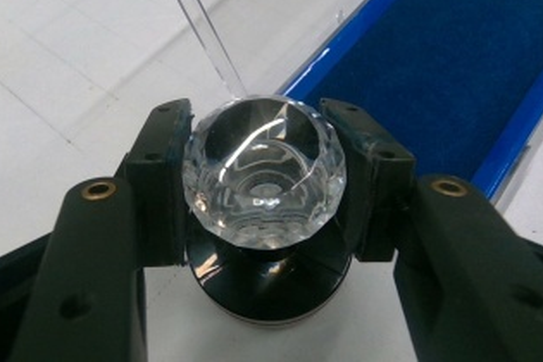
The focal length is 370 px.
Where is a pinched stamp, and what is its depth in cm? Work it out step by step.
Pixel: (264, 174)
Endpoints: (261, 96), (272, 325)
Span in pixels = √((272 - 261)² + (325 - 96)²) = 229 px
Actual span ≈ 6.3 cm
Depth = focal length · actual span / span in pixels = 370 · 6.3 / 229 = 10.2 cm
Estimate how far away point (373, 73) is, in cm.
15.2
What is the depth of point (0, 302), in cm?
6.5
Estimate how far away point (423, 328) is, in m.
0.070
